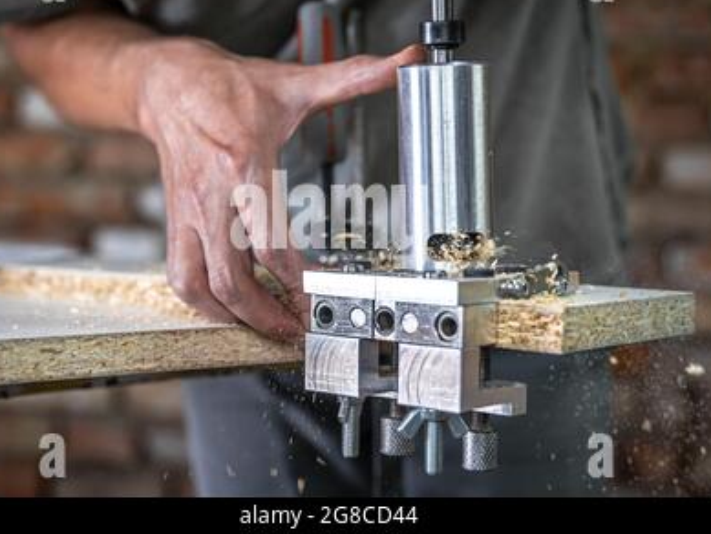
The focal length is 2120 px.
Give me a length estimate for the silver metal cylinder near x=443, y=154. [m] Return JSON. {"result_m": 0.106}
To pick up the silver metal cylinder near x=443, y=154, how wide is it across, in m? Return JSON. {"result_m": 0.046}
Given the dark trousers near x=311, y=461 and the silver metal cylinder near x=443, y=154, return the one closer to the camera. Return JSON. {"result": "silver metal cylinder"}
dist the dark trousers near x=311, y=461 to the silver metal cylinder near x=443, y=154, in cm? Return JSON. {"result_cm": 37.1}
